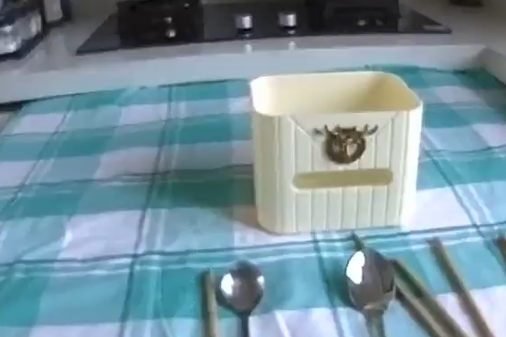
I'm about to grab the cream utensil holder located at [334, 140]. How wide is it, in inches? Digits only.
6.2
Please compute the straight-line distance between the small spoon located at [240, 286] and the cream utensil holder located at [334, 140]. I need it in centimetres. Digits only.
15.7
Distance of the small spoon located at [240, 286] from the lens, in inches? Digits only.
18.1
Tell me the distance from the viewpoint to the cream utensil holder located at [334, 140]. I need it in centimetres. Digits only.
49.8
